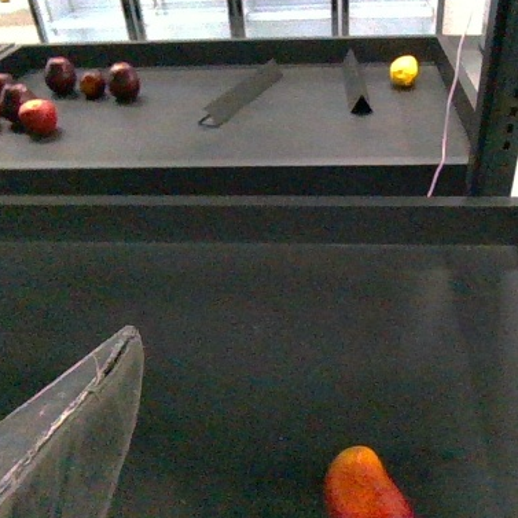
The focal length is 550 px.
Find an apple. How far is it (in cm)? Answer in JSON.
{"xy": [39, 117], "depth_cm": 116.1}
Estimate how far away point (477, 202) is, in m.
0.794
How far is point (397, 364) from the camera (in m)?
0.631
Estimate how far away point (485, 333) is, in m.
0.672
